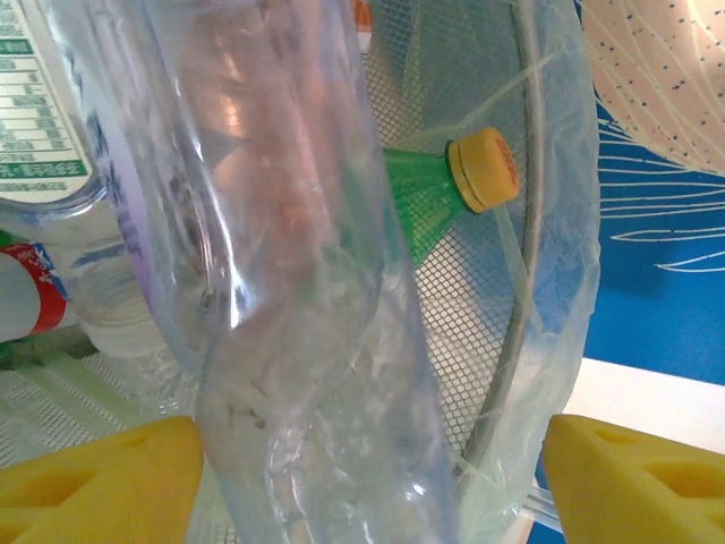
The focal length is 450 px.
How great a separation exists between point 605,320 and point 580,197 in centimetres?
26.0

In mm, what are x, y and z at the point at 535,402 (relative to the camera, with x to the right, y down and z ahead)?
(72, 55, 185)

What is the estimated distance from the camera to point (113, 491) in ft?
0.212

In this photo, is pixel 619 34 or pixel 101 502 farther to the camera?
pixel 619 34

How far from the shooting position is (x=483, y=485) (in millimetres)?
171

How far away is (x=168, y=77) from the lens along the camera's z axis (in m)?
0.078

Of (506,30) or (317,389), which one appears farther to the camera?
(506,30)

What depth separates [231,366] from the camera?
86 mm

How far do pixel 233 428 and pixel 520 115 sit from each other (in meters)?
0.167

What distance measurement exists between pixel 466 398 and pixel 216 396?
0.428 ft

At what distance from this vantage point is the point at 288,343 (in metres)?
0.090

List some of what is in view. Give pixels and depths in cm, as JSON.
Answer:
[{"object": "bottle-crowded bin", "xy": [546, 227], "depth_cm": 19.5}]

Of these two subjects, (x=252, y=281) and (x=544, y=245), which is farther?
(x=544, y=245)

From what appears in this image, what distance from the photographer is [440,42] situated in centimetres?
18.9

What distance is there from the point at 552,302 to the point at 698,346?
0.271 meters

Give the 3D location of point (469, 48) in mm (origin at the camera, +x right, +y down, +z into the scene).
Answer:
(44, -93, 184)

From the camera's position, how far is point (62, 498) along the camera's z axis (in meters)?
0.069

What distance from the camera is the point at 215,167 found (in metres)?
0.084
